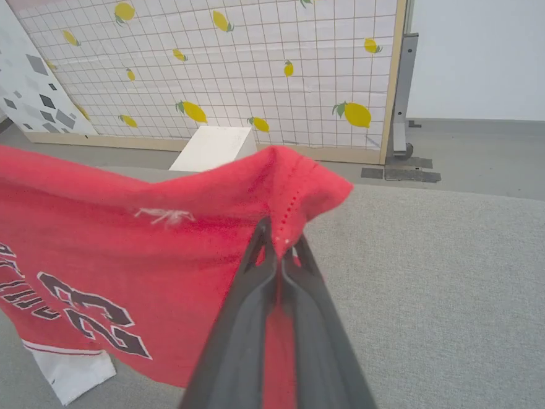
Input: Say which is more distant from the camera: the spot at pixel (288, 100) or the spot at pixel (404, 342). Answer in a sentence.
Output: The spot at pixel (288, 100) is the farther one.
Input: Is it more than 60 cm from the camera to the spot at pixel (105, 379)? True or false?
Output: false
Input: Estimate the distance from the camera to the spot at pixel (280, 107). Round it. Tell me briefly.
Output: 102 cm, roughly.
